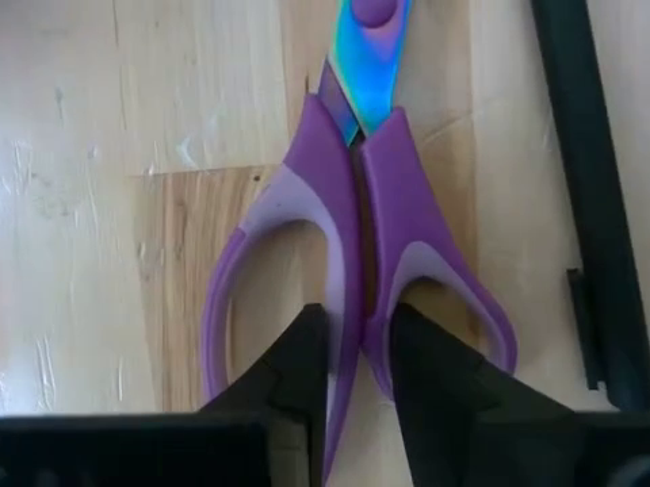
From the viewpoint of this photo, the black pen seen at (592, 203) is 2.7 inches away.
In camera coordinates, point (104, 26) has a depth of 3.0 inches.
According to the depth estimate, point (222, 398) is 2.5 inches from the camera.
